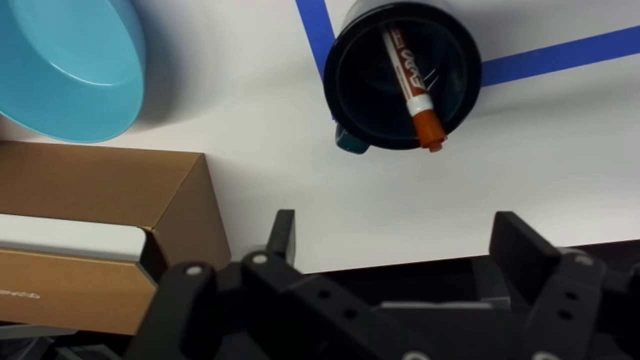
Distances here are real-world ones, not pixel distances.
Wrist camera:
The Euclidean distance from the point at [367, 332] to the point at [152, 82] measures 37.0 cm.
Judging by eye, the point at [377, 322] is 7.9 cm from the camera.
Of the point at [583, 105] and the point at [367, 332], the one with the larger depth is the point at [583, 105].
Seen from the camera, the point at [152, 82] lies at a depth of 37.1 cm.
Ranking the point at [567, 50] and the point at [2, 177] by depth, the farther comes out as the point at [2, 177].
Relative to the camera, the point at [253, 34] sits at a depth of 32.9 cm.
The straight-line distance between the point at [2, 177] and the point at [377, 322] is 46.4 cm.
